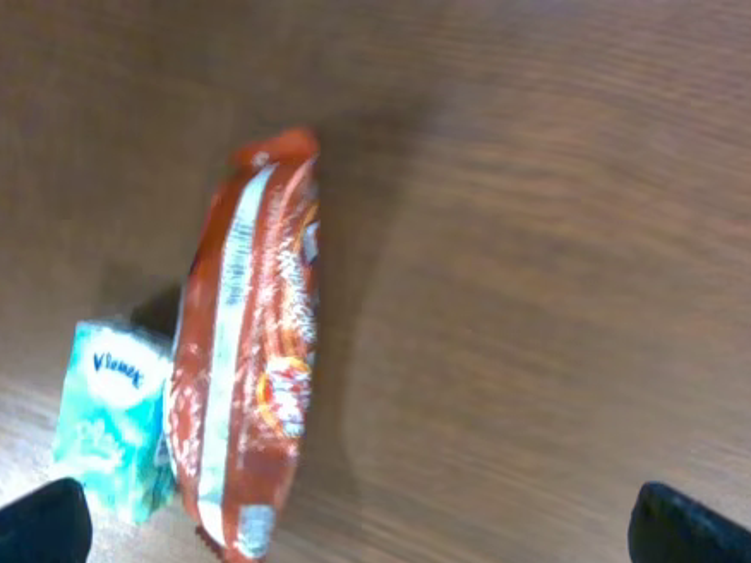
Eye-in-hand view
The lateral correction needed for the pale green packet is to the left.
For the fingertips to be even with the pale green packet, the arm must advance 4.4 in.
